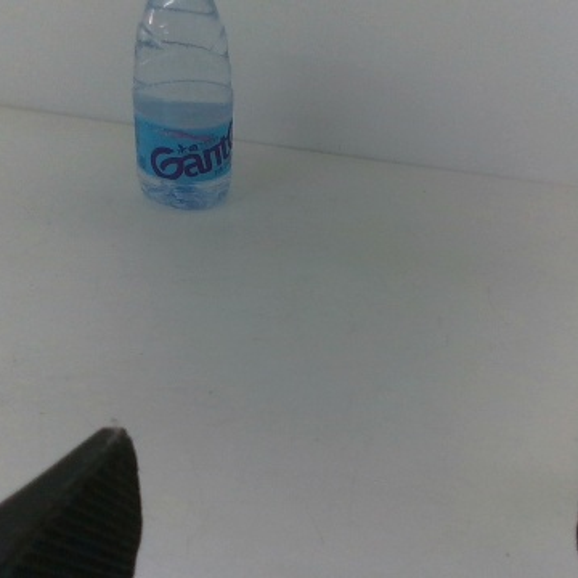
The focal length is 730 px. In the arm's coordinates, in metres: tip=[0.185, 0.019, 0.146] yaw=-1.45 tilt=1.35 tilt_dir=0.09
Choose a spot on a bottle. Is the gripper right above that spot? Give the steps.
Bottle: pixel (182, 53)
Going straight down, the gripper lands: below the picture
Offset right in the picture ≈ -0.088 m
Offset up in the picture ≈ 0.383 m
Picture right, in the arm's axes = (cos(yaw), sin(yaw)) = (cos(-1.45), sin(-1.45)) = (0.121, -0.993)
Picture up, in the arm's axes = (-sin(yaw), cos(yaw)) = (0.993, 0.121)
Move = offset right × picture right + offset up × picture up = -0.088 × (0.121, -0.993) + 0.383 × (0.993, 0.121) = (0.370, 0.134) m
Goal = tip + move = (0.185, 0.019) + (0.370, 0.134) = (0.555, 0.153) m
Distance to move = √(0.370² + 0.134²) = 0.394 m
Lined up (within 0.02 m)? 0.394 ≥ 0.02, so no
